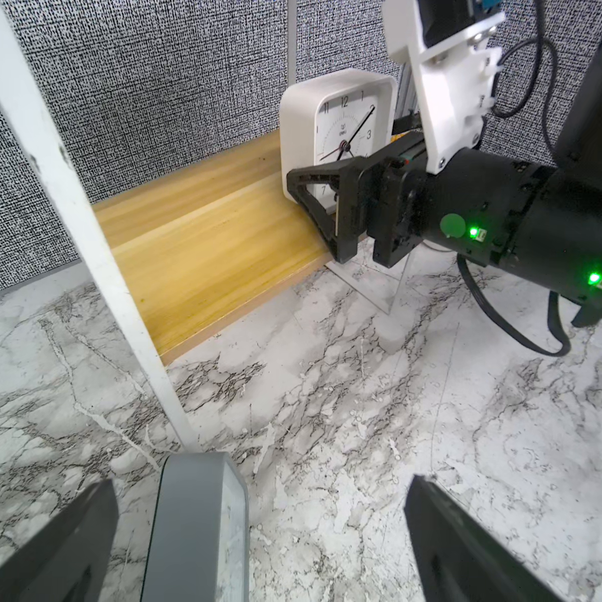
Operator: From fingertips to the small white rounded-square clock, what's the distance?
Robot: About 239 millimetres.
